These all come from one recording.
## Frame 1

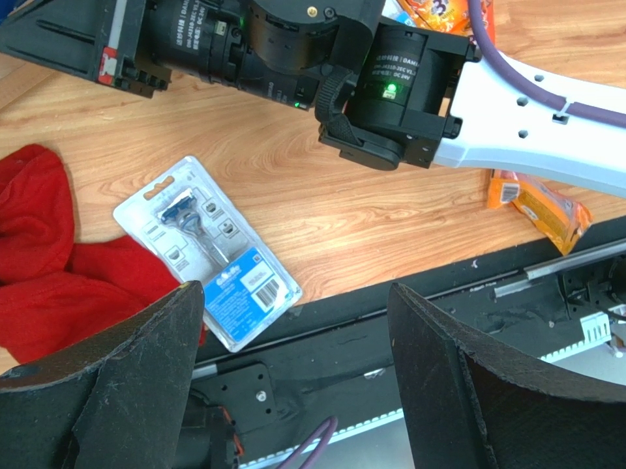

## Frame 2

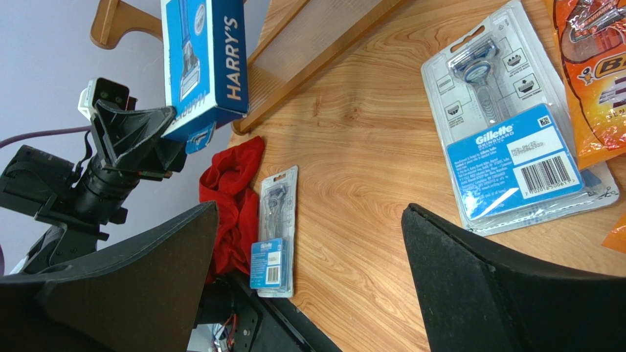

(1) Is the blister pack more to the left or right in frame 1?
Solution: left
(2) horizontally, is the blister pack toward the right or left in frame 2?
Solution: right
